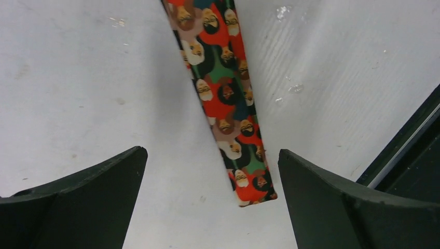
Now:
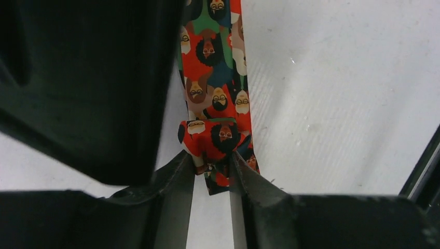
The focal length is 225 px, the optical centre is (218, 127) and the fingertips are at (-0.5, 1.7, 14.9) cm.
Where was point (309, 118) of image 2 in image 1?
[291, 80]
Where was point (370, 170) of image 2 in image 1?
[351, 133]
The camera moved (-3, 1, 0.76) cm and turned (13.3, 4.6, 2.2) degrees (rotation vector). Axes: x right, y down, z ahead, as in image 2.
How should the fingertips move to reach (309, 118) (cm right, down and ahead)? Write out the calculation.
In image 1: (291, 80)
Lens distortion: small
Without the rotation = (291, 80) rotated by (-13.3, -4.6, -2.2) degrees = (269, 131)
Disparity in x = 269 - 309 = -40 px
Pixels from centre = 269 - 218 = 51 px
Depth = (focal length * move right - pixels from centre * move ahead) / disparity = (225 * (-3) - 51 * 0.76) / (-40) = (-675 - 38.76) / (-40) = -713.76 / (-40) = 17.8 cm
Right of the camera = (x - centre x) * depth / focal length = (309 - 218) * 17.8 / 225 = 7.2 cm
Down from the camera = (y - centre y) * depth / focal length = (118 - 127) * 17.8 / 225 = -0.7 cm
From the fingertips = (right, down, depth) - fingertips = (7.2, -0.7, 17.8) - (-0.5, 1.7, 14.9) = (7.7, -2.4, 2.9) cm
Would the fingertips close on that exact spot? no
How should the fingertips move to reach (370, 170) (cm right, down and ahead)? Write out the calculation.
In image 1: (351, 133)
Lens distortion: small
Without the rotation = (351, 133) rotated by (-13.3, -4.6, -2.2) degrees = (332, 180)
Disparity in x = 332 - 370 = -38 px
Pixels from centre = 332 - 218 = 114 px
Depth = (focal length * move right - pixels from centre * move ahead) / disparity = (225 * (-3) - 114 * 0.76) / (-38) = (-675 - 86.64) / (-38) = -761.64 / (-38) = 20.0 cm
Right of the camera = (x - centre x) * depth / focal length = (370 - 218) * 20.0 / 225 = 13.5 cm
Down from the camera = (y - centre y) * depth / focal length = (170 - 127) * 20.0 / 225 = 3.8 cm
From the fingertips = (right, down, depth) - fingertips = (13.5, 3.8, 20.0) - (-0.5, 1.7, 14.9) = (14.0, 2.1, 5.1) cm
Would the fingertips close on that exact spot? no
